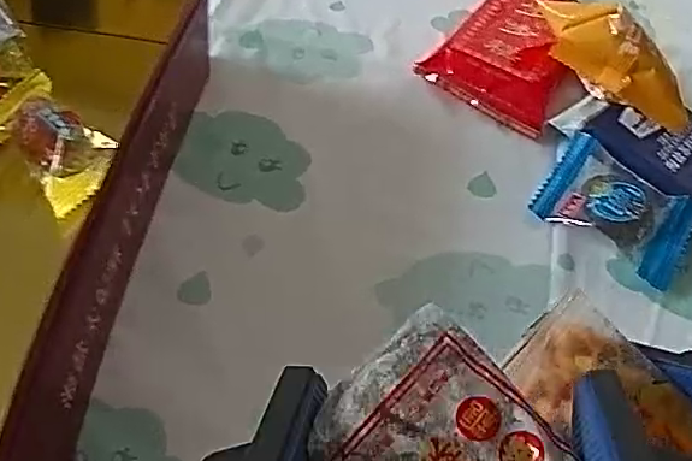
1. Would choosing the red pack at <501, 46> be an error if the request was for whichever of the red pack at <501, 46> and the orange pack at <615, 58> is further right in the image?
yes
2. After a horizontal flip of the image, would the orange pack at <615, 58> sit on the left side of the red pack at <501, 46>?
yes
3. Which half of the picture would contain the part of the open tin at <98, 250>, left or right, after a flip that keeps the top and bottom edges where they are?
right
